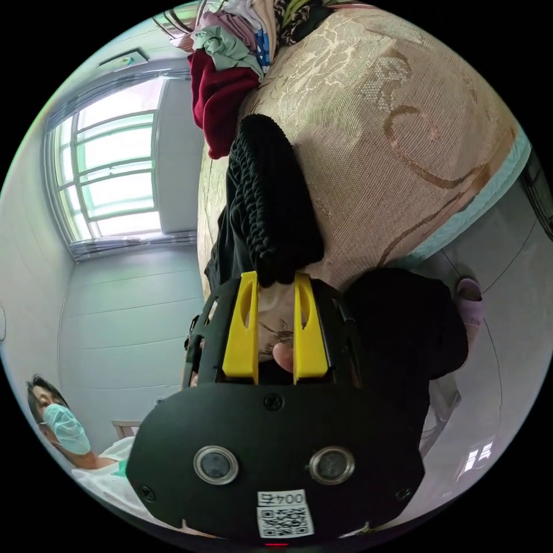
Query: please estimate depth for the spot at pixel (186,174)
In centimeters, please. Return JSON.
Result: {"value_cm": 216.1}
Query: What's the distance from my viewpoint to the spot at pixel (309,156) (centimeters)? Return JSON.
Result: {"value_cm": 16.8}
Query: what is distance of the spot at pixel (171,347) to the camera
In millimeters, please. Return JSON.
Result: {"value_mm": 2451}
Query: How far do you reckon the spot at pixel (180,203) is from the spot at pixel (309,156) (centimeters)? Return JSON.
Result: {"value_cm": 339.0}
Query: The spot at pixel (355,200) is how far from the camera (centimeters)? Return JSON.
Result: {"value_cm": 15.8}
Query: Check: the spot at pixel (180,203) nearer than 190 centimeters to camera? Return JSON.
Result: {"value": false}
